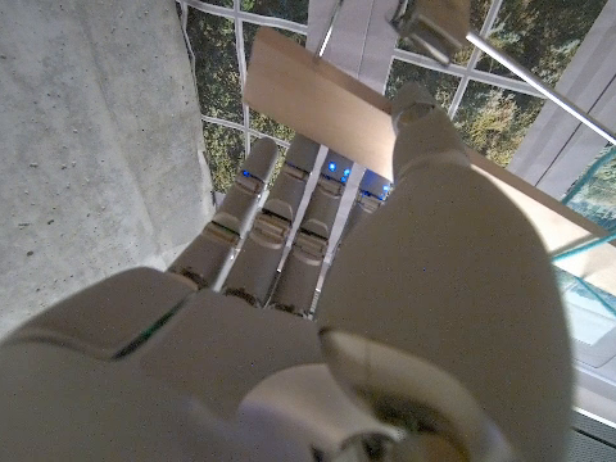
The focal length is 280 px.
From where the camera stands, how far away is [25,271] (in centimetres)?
50.8

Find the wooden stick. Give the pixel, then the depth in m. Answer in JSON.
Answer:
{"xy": [329, 108], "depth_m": 0.122}

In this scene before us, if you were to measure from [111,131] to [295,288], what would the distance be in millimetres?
625

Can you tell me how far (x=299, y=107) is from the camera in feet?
0.412

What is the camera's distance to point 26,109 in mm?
447

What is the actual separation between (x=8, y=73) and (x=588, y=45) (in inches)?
30.33

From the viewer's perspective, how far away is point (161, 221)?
76.8 centimetres

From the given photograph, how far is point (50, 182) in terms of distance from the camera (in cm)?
50.4

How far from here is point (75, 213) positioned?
1.826 ft

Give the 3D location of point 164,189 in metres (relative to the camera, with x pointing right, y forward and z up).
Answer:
(-0.360, 0.745, 0.097)

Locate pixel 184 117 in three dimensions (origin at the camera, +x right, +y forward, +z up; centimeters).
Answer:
(-30.3, 72.7, 25.7)

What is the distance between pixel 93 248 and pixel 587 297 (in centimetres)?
100.0

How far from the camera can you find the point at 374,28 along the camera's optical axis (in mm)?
450

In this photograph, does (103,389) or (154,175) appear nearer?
(103,389)

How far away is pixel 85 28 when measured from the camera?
0.484m

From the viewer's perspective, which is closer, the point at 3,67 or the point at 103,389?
the point at 103,389

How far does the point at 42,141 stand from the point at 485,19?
0.681 meters

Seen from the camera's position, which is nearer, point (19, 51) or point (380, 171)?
point (380, 171)
